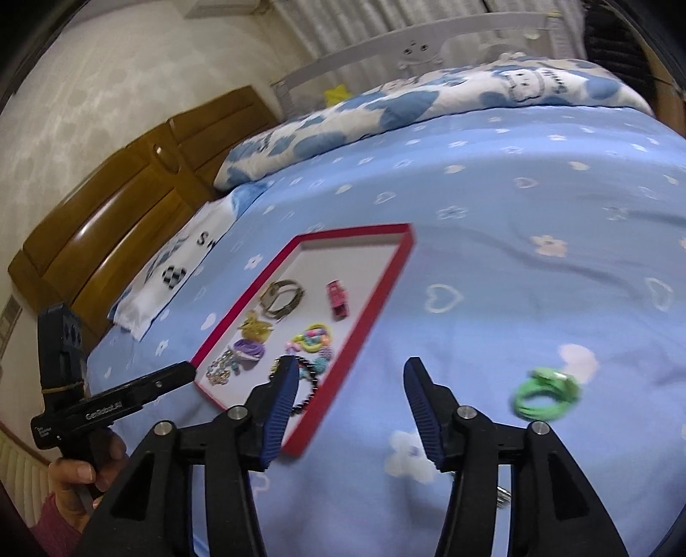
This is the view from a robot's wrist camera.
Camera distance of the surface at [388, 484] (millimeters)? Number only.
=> 145
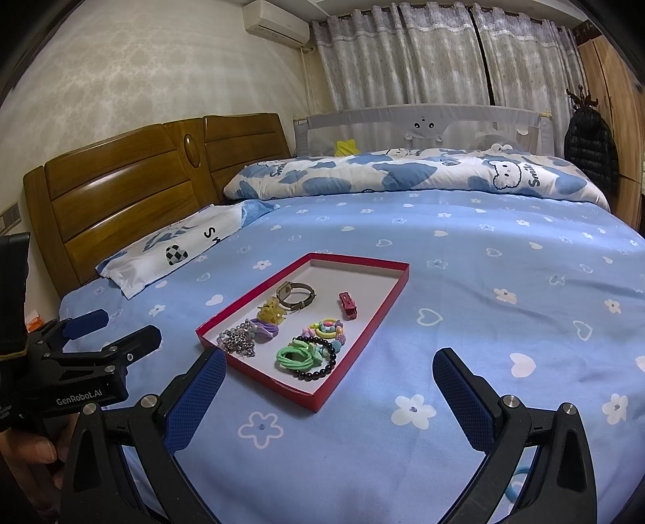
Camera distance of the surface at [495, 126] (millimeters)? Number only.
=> 1114
